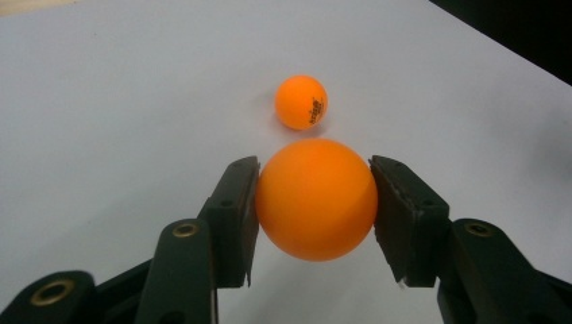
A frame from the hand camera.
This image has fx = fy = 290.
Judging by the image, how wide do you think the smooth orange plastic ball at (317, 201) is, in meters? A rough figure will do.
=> 0.04m
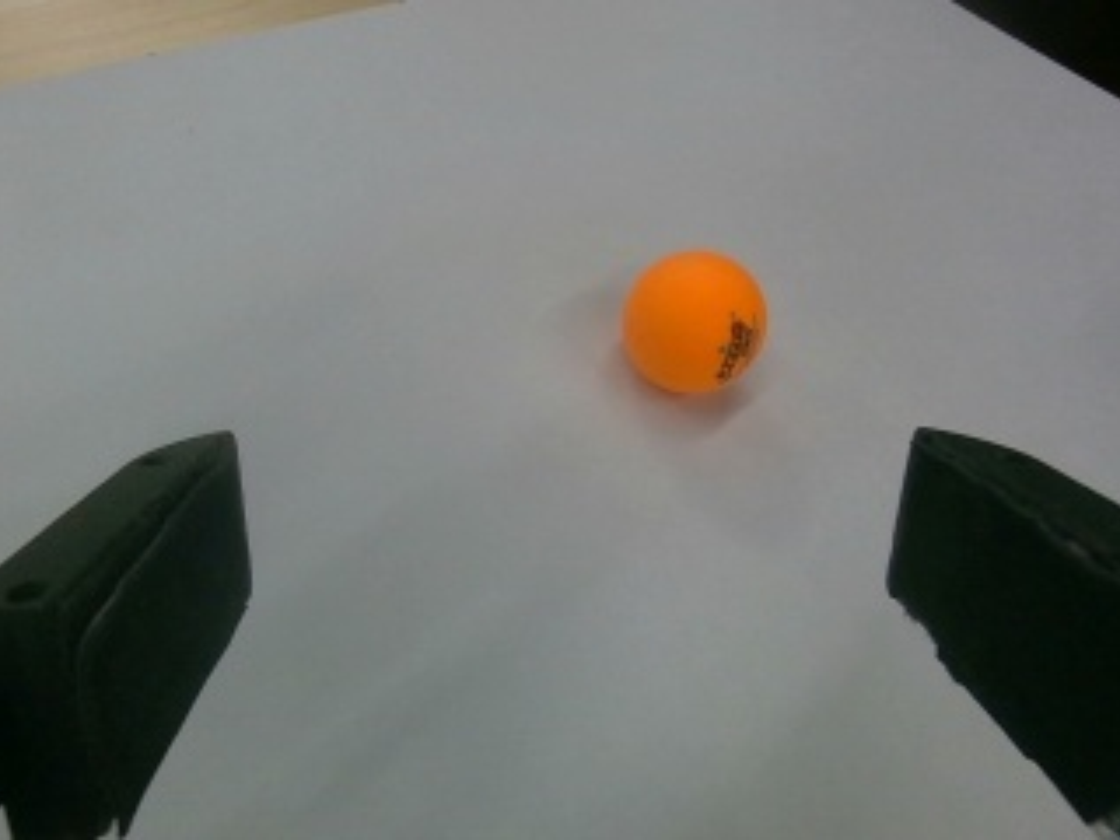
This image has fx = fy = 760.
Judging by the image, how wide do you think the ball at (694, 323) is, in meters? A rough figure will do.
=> 0.04m
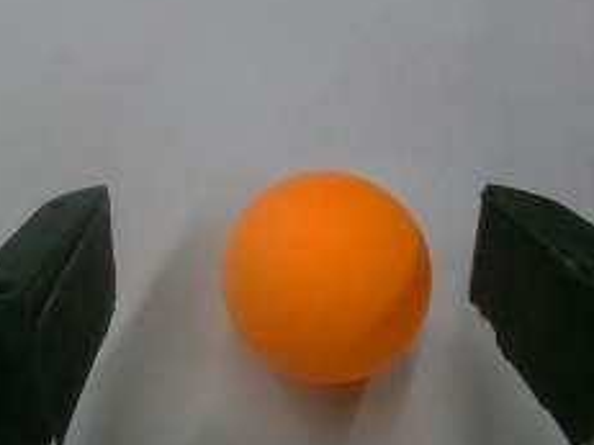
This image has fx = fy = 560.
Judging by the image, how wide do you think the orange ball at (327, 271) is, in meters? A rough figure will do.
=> 0.04m
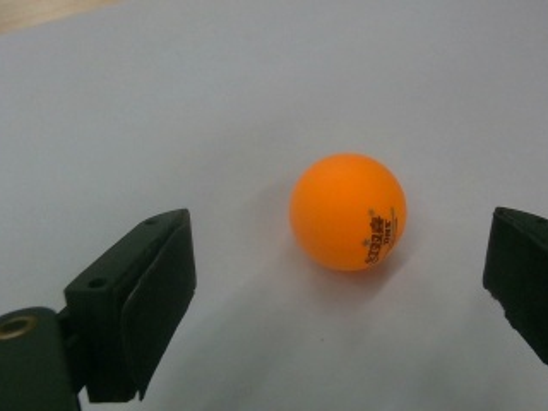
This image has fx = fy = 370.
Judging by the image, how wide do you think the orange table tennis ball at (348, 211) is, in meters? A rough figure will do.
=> 0.04m
